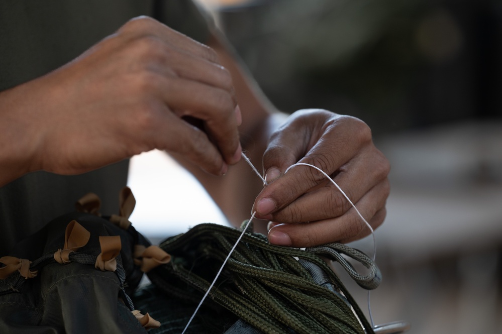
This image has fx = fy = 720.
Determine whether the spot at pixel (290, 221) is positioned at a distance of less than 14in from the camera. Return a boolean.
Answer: False
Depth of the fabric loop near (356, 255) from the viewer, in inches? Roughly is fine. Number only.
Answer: 21
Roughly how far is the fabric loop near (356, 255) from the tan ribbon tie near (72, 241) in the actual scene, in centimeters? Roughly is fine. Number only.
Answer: 20
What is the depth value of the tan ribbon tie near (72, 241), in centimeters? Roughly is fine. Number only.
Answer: 48
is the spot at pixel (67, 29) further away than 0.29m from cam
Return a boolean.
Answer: True
